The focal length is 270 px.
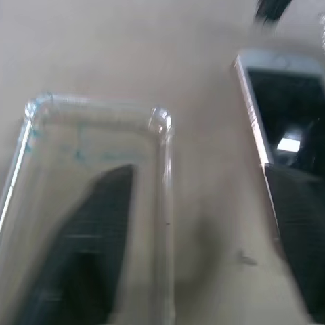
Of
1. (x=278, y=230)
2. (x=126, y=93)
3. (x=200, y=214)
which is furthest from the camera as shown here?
(x=126, y=93)

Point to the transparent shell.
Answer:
(104, 145)

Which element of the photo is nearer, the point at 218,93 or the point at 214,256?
the point at 214,256

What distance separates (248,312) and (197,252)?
0.028 metres

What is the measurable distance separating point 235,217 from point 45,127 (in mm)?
93

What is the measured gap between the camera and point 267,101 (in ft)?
0.480

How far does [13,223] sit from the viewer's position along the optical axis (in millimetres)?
101

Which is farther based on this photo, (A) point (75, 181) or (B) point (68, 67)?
(B) point (68, 67)

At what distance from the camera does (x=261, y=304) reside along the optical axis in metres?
0.099

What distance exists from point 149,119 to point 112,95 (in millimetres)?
23

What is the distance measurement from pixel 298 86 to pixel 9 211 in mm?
164

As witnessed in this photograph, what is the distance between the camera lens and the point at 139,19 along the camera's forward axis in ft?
0.545

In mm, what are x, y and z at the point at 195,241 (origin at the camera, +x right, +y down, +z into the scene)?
(13, 32, 108)

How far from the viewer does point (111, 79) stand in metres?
0.140

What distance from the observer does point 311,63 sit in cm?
17.2

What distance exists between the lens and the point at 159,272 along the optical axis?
0.330 ft

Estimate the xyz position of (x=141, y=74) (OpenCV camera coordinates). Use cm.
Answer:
(-1.1, -4.7, 14.5)

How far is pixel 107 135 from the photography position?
12.5cm
